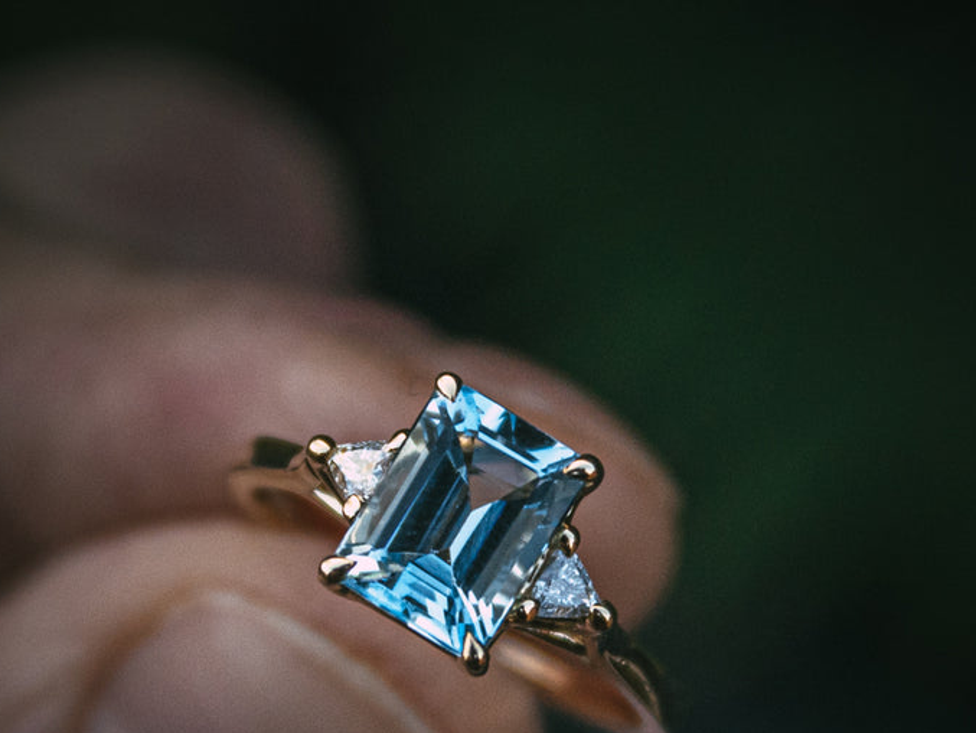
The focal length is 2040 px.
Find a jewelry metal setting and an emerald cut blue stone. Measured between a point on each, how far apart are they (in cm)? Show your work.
Jewelry metal setting: pixel (473, 547), depth: about 7.9 cm
Emerald cut blue stone: pixel (459, 520), depth: about 7.9 cm
Difference in the image plane: about 0.1 cm
Depth difference = 7.9 - 7.9 = 0.0 cm
Straight-line distance = sqrt(difference in the image plane^2 + depth difference^2) = sqrt(0.1^2 + 0.0^2) = 0.1 cm
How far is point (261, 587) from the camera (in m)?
0.09
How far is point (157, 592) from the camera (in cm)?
9.0
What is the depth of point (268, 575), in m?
0.09
